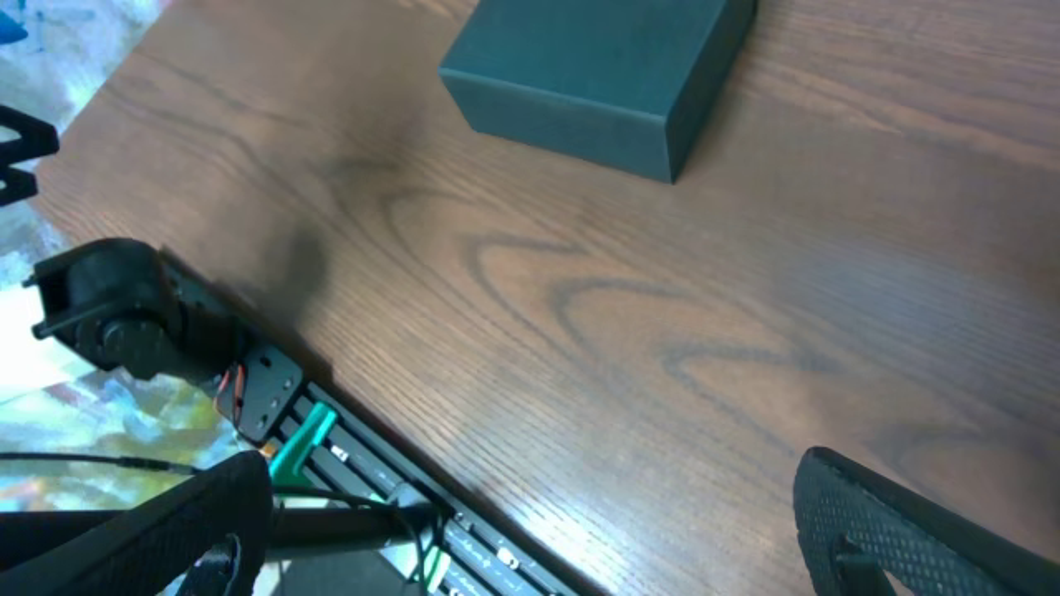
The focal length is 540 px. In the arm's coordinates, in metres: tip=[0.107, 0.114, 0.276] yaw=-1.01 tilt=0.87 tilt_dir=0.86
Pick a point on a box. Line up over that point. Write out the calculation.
Box: pixel (583, 76)
Spot straight below the gripper: (671, 512)
Offset right in the image ≈ -0.028 m
Offset up in the image ≈ 0.294 m
Image right, in the arm's axes = (cos(yaw), sin(yaw)) = (cos(-1.01), sin(-1.01)) = (0.532, -0.847)
Image up, in the arm's axes = (-sin(yaw), cos(yaw)) = (0.847, 0.532)
Move = offset right × image right + offset up × image up = -0.028 × (0.532, -0.847) + 0.294 × (0.847, 0.532) = (0.234, 0.180) m
New position = tip + move = (0.107, 0.114) + (0.234, 0.180) = (0.341, 0.294) m
Distance to move = √(0.234² + 0.180²) = 0.295 m
Already lined up (within 0.02 m)? 0.295 ≥ 0.02, so no
